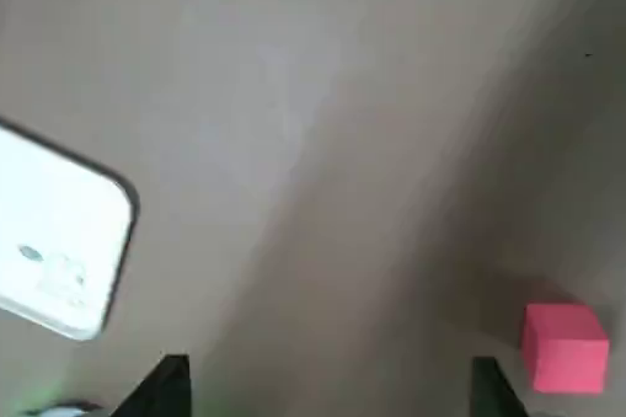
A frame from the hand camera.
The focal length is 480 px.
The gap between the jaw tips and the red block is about 34 cm.
